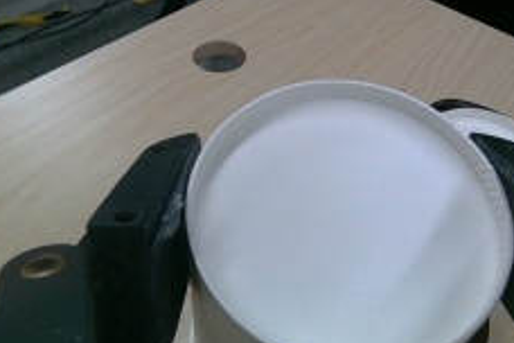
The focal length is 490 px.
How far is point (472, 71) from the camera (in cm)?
47.8
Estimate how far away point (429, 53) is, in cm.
49.3
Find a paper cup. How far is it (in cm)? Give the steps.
Location: (350, 220)
Opposite edges: (192, 244), (512, 244)
Size in the image = 512 - 192 = 320 px
True size ≈ 5.1 cm
Depth = focal length · true size / size in the image = 490 · 5.1 / 320 = 7.8 cm
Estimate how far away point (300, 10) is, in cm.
52.9
